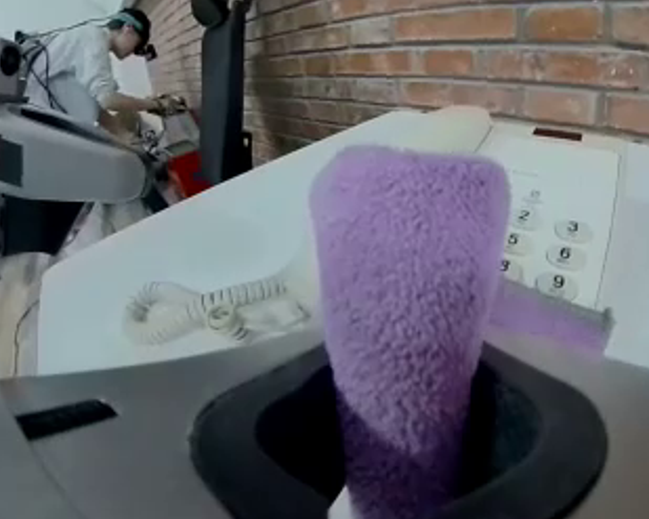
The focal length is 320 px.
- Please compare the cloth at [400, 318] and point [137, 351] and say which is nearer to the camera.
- the cloth at [400, 318]
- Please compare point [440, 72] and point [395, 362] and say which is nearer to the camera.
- point [395, 362]
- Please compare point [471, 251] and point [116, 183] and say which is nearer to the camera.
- point [471, 251]
